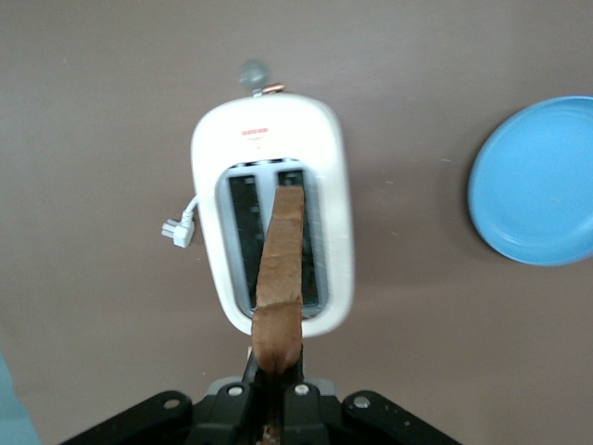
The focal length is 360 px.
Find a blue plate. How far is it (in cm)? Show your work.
Location: (535, 181)
Edge pixels: (529, 106), (529, 264)
Apparent size = 264 - 106 = 158 px
Actual size ~ 19.2 cm
Depth = focal length * actual size / apparent size = 360 * 19.2 / 158 = 43.7 cm
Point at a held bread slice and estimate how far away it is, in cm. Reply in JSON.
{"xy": [280, 274], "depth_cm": 16.5}
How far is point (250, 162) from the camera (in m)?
0.301
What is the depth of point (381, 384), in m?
0.543
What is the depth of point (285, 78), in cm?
42.5
